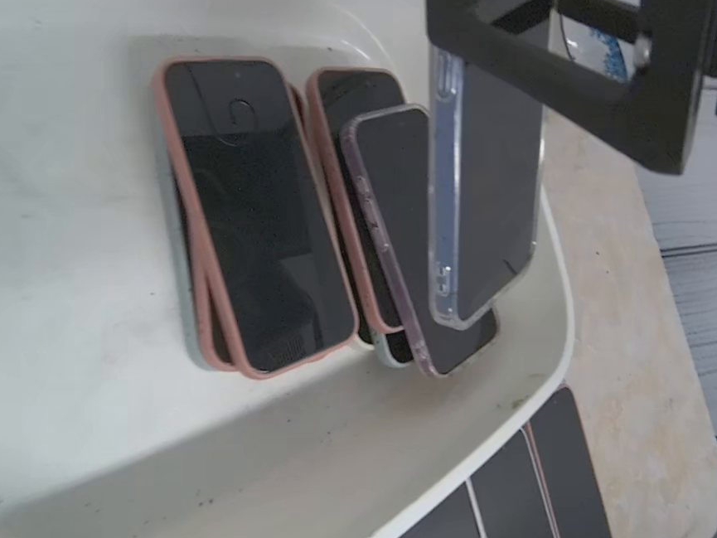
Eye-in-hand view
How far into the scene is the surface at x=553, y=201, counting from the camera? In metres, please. 0.543 metres
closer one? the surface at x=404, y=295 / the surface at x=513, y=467 The surface at x=404, y=295
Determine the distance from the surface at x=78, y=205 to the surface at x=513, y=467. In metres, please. 0.325 metres
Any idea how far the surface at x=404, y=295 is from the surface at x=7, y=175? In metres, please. 0.199 metres
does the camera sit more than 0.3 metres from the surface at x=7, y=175 No
